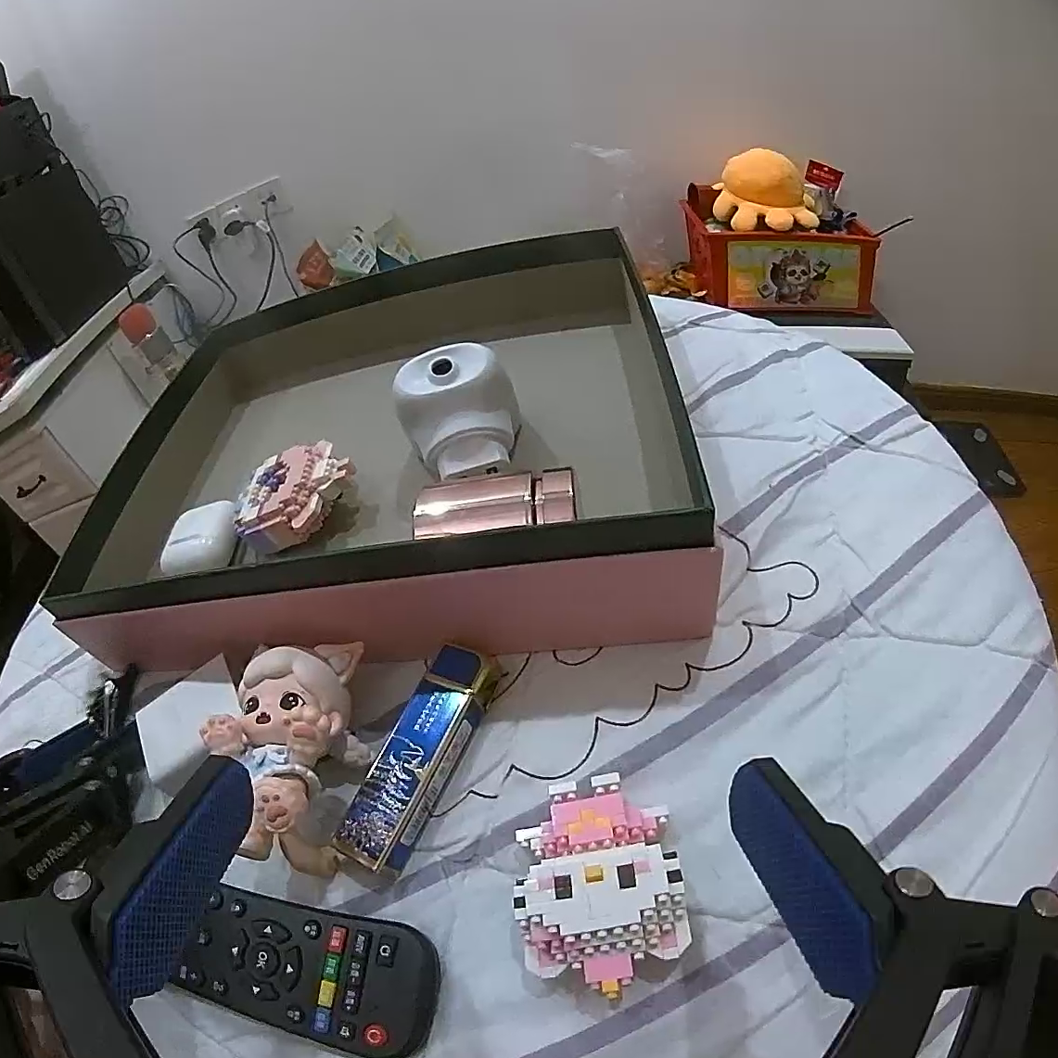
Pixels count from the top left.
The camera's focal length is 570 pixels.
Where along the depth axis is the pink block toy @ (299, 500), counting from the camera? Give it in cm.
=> 23.5 cm
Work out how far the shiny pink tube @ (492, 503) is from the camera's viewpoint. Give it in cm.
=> 17.5 cm
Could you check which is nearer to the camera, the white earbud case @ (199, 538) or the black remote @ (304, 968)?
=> the black remote
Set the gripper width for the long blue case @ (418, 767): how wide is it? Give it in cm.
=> 2.4 cm
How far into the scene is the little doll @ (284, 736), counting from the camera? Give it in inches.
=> 6.5 in
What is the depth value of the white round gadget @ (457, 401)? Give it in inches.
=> 8.5 in
